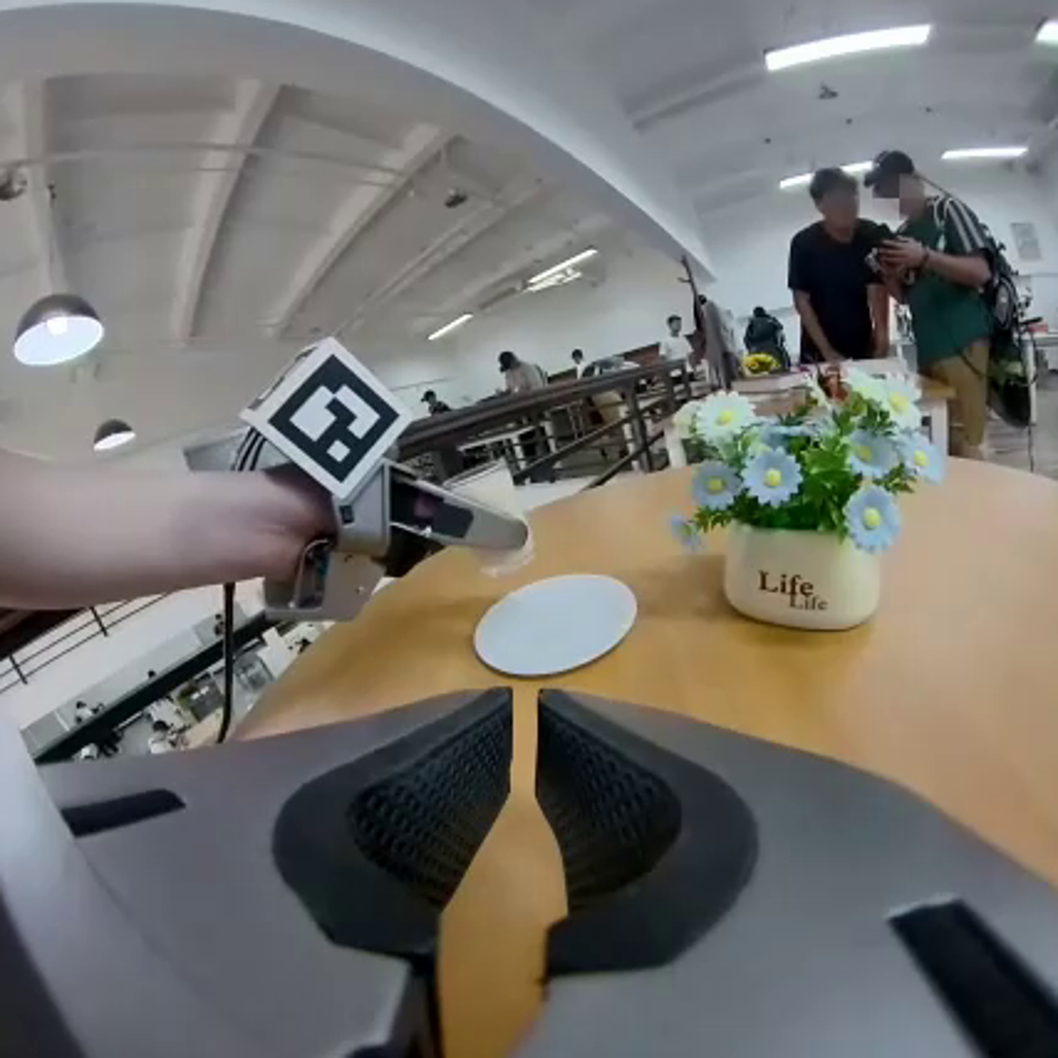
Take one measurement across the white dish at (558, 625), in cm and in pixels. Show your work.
Actual span ≈ 15.1 cm
Edge pixels: (475, 652), (633, 599)
Span in the image = √((633 − 475)² + (652 − 599)²) = 167 px
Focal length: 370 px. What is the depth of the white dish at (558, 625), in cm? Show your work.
Distance from the camera = focal length × actual span ÷ span in the image = 370 × 15.1 ÷ 167 = 33.5 cm
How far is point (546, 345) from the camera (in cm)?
583.4
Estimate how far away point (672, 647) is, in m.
0.269
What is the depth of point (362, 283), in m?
4.755
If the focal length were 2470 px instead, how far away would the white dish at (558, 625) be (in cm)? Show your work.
Distance from the camera = focal length × actual span ÷ span in the image = 2470 × 15.1 ÷ 167 = 223.3 cm
